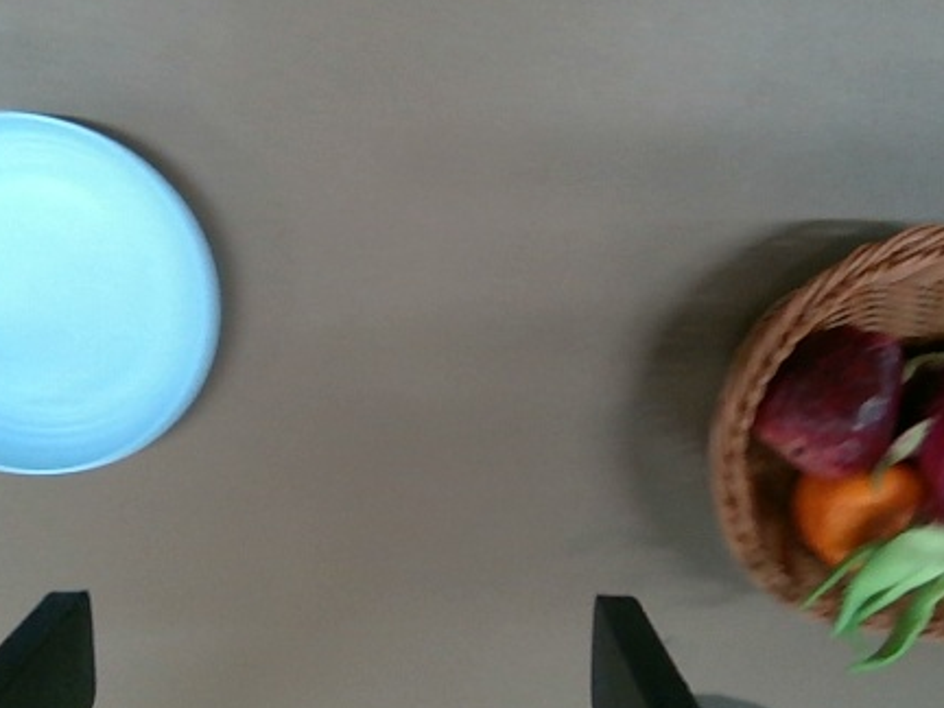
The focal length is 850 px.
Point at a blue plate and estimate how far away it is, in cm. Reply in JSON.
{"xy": [16, 293], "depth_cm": 46.5}
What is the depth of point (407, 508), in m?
0.524
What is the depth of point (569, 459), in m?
0.524
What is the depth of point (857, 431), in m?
0.441
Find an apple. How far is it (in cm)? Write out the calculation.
Pixel: (829, 405)
Endpoints: (810, 472), (851, 327)
Span in the image = √((851 - 810)² + (472 - 327)²) = 151 px
True span ≈ 8.2 cm
Depth = focal length · true span / span in the image = 850 · 8.2 / 151 = 46.2 cm
